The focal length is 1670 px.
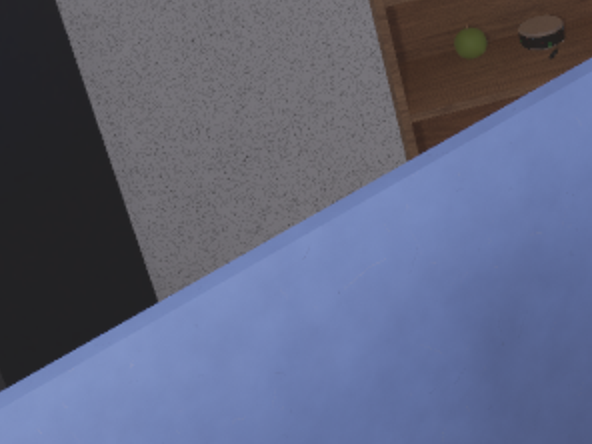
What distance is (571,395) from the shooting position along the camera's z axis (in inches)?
62.05

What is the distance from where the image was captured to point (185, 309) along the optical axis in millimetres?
1292

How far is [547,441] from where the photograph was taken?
5.169ft

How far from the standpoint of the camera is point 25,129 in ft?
9.374
